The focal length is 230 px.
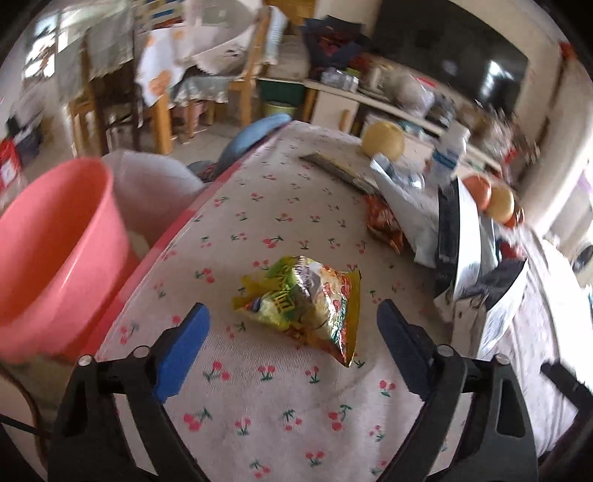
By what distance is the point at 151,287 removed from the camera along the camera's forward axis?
0.488 feet

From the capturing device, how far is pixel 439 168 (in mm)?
333

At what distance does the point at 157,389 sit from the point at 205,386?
0.073 metres

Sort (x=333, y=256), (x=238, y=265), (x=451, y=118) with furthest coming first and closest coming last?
(x=451, y=118)
(x=333, y=256)
(x=238, y=265)

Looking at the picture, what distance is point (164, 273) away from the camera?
160 mm

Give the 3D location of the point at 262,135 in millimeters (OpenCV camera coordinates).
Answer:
(-52, -180, 354)

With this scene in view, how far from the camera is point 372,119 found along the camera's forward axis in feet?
3.744

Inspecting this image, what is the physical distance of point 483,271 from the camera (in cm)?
19.0

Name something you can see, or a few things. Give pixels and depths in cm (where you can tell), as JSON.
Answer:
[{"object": "pink plastic basin", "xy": [48, 256]}, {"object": "crinkled yellow-green snack wrapper", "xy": [304, 304], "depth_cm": 12.9}, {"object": "worktop", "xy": [289, 408], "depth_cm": 11.2}]

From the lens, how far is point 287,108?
1.284m

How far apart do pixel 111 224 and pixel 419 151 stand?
150.7 centimetres

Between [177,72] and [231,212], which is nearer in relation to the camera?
[231,212]

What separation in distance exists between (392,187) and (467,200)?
89 millimetres

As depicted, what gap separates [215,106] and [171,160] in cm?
164.8

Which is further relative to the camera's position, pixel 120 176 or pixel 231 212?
pixel 120 176

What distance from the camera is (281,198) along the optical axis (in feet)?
0.815

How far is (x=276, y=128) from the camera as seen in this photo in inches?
15.61

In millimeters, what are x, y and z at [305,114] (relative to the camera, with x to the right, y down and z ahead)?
(81, -806, 1276)
